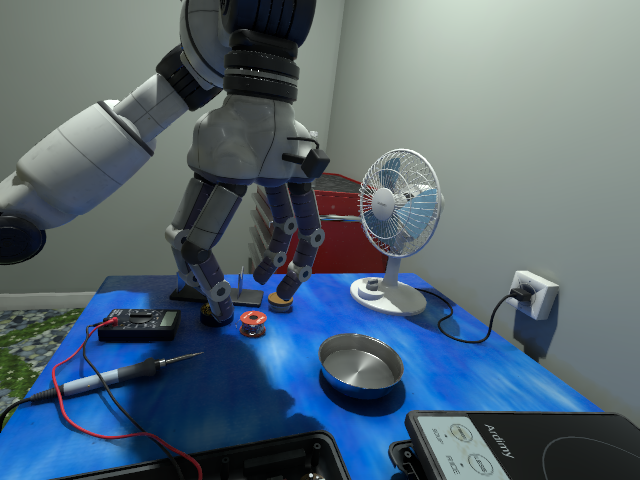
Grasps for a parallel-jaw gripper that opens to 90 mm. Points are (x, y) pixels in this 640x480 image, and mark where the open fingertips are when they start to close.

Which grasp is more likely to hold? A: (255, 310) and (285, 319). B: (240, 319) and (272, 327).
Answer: B

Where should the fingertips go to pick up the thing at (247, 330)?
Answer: [[234, 326], [270, 327]]

